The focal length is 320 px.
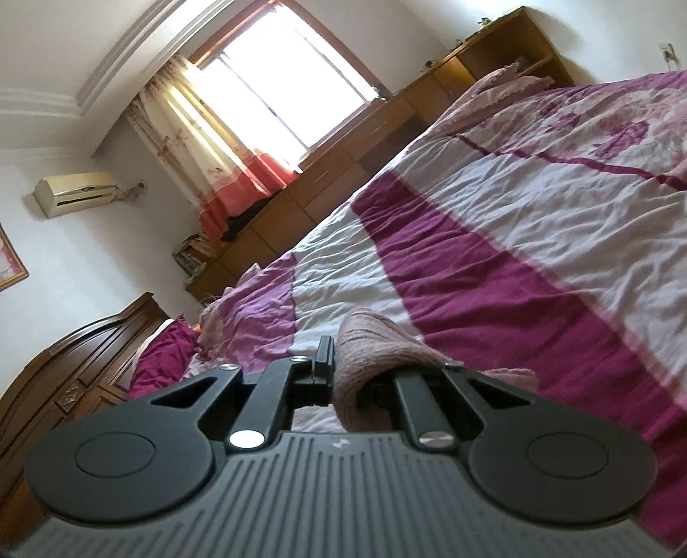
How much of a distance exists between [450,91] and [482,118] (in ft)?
5.109

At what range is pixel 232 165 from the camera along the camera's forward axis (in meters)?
2.473

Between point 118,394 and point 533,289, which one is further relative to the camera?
point 118,394

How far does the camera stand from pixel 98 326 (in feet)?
4.604

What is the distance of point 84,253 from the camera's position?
1.667 meters

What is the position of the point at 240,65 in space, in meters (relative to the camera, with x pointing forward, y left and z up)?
(2.427, 0.945, 1.867)

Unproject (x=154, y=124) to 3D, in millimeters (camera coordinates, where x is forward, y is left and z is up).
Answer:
(2296, 1678, 1271)

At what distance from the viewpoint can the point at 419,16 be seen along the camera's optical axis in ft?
7.462

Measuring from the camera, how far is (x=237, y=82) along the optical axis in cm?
245.4

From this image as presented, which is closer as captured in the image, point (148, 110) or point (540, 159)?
point (540, 159)

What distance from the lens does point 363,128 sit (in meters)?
2.250

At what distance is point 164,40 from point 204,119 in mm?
884

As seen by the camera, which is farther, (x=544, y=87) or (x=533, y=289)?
(x=544, y=87)

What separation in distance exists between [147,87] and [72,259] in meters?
1.749

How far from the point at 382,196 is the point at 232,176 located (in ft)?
6.246

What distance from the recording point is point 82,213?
6.054 ft

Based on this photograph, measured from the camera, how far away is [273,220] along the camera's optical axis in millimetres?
2388
